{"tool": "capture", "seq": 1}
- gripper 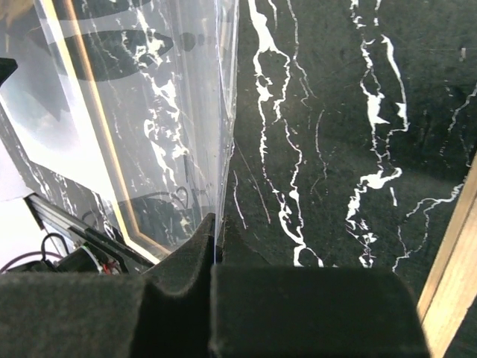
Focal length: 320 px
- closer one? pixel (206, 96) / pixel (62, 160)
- Pixel (206, 96)
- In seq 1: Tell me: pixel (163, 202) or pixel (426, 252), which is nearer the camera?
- Pixel (426, 252)
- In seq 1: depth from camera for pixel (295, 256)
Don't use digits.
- Ten inches
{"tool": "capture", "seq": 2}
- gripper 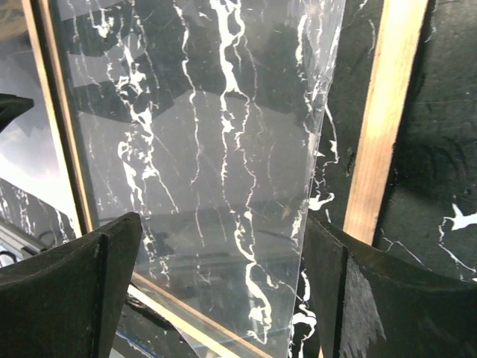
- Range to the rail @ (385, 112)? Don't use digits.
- Six inches
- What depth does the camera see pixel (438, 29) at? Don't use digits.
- Six inches
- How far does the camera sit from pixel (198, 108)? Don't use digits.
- Nine inches
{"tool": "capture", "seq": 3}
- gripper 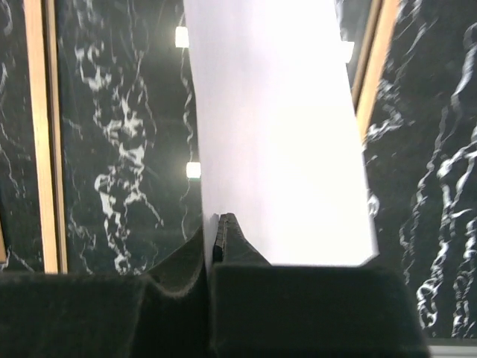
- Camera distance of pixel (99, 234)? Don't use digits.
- Fifteen inches
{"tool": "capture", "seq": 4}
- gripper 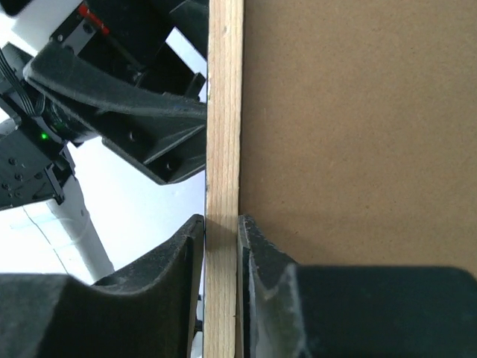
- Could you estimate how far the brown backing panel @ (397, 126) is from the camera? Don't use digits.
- Six inches
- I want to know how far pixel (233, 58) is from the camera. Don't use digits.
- Five inches
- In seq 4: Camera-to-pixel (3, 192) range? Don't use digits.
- Ten inches
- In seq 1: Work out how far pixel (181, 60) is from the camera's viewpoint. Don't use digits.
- Nine inches
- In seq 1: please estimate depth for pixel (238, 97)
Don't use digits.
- Eight inches
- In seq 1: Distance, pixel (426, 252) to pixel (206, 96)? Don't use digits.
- Seven inches
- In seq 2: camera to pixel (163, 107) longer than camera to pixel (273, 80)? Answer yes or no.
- Yes
